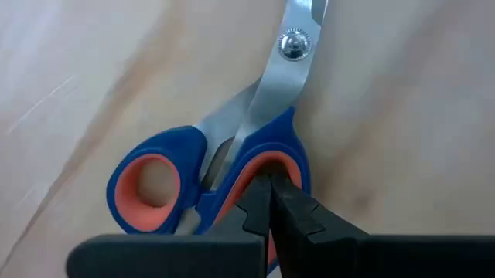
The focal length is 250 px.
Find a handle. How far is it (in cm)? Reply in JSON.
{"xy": [175, 147], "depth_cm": 11.0}
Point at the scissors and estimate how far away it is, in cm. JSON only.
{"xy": [253, 118], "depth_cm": 10.7}
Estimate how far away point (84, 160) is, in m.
0.127
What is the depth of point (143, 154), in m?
0.110
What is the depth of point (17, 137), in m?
0.130
